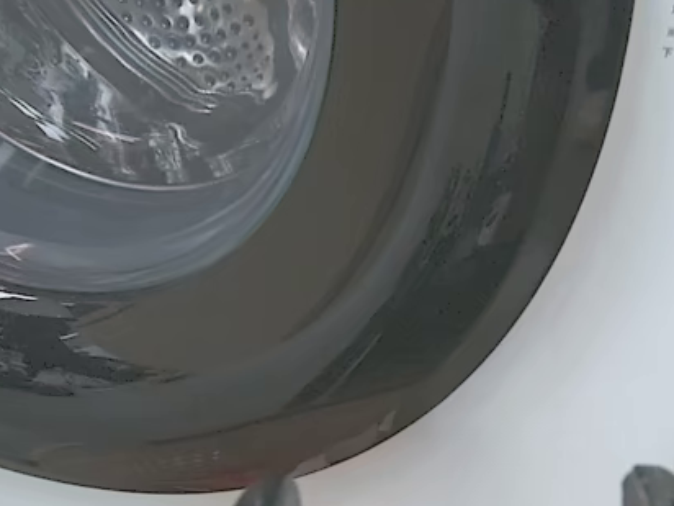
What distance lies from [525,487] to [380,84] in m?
0.241

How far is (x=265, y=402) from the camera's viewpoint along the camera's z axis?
35.4 centimetres

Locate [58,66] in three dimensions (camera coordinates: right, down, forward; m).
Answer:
(-0.121, -0.080, 0.381)

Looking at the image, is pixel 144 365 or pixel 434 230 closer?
pixel 434 230

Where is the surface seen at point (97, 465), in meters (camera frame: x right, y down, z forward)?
(-0.121, 0.109, 0.414)

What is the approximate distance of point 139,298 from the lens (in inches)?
14.50

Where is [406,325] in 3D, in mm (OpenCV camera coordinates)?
(27, 28, 307)

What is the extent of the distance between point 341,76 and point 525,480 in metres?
0.241

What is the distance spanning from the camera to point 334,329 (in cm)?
32.0

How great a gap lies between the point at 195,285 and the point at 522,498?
0.673ft

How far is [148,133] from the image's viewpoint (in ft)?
1.223

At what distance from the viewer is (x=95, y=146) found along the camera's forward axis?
386 mm

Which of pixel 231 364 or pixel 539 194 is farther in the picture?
pixel 231 364

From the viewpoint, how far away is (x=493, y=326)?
11.73 inches

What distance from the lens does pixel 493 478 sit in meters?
0.407

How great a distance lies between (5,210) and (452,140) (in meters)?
0.236

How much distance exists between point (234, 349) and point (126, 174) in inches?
3.75

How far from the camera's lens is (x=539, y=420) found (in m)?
0.375

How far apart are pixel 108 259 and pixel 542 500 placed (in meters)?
0.248

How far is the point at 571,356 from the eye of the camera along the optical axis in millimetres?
348
